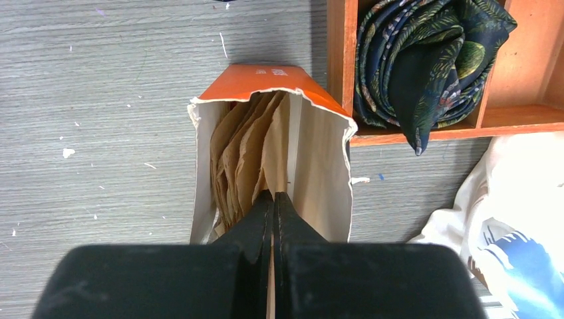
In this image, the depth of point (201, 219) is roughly 118 mm.
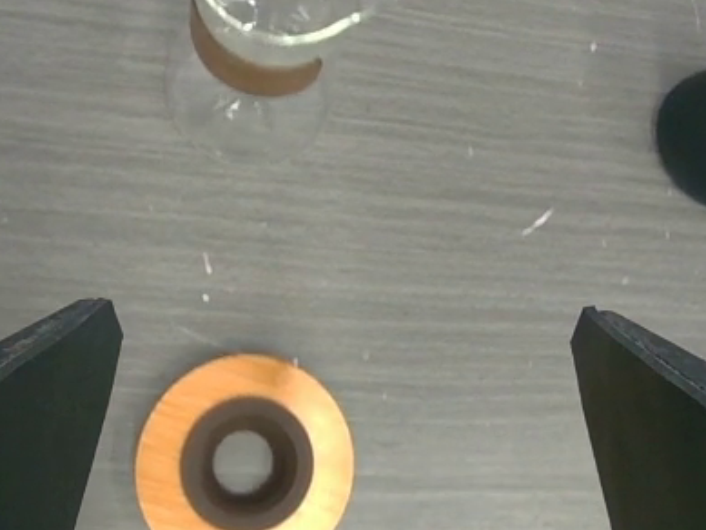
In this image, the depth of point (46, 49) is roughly 406 mm.
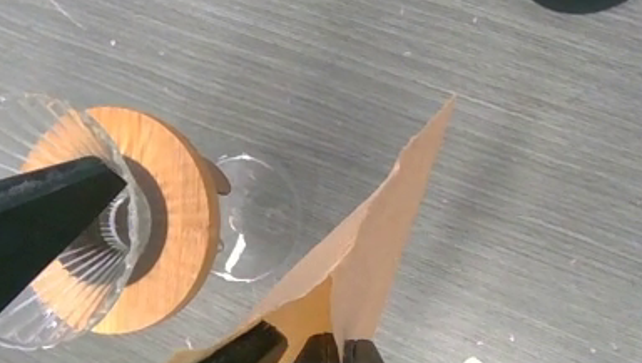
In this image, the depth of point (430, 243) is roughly 422 mm.
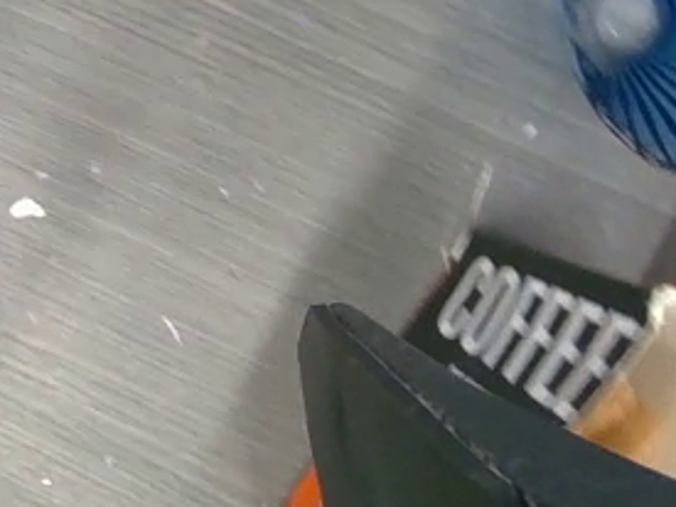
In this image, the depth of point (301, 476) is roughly 381 mm.
